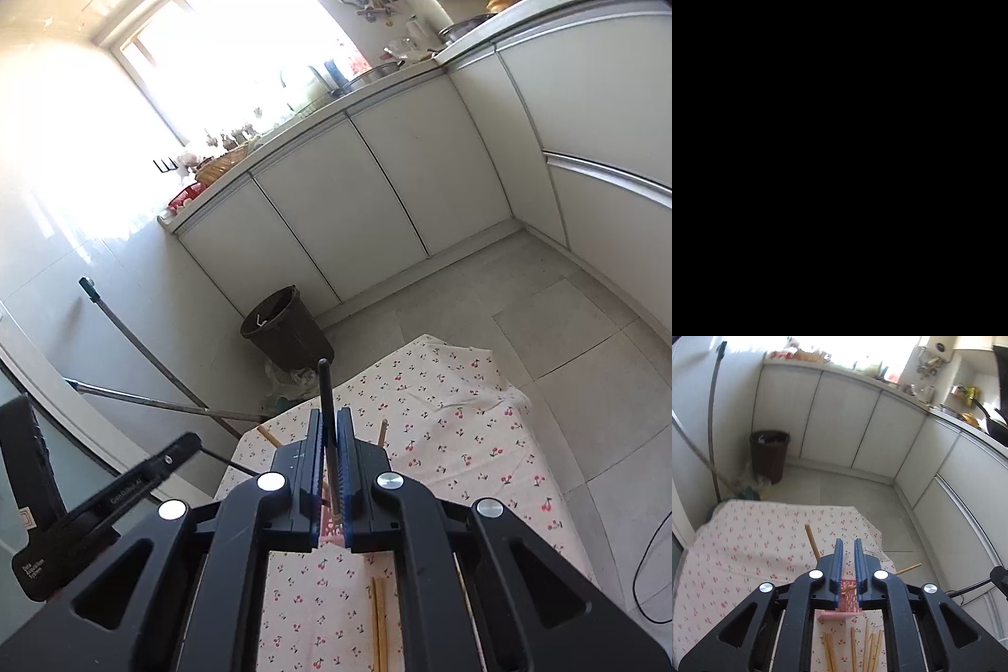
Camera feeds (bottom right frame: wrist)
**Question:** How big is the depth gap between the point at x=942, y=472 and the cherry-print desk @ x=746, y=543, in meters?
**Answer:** Just about 0.43 m.

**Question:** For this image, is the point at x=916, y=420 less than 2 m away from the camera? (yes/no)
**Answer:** yes

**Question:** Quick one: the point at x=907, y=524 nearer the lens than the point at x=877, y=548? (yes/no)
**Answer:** no

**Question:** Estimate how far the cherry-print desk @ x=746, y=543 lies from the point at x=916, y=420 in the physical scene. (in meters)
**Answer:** About 1.24 m apart.

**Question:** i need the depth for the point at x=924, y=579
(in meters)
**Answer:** That's 0.73 m.

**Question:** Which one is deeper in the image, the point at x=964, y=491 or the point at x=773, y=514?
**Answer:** The point at x=964, y=491, it's more distant.

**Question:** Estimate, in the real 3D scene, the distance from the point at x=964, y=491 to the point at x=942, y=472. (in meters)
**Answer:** ~0.20 m

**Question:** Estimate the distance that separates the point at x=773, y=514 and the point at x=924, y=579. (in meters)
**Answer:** The distance is about 0.82 m.

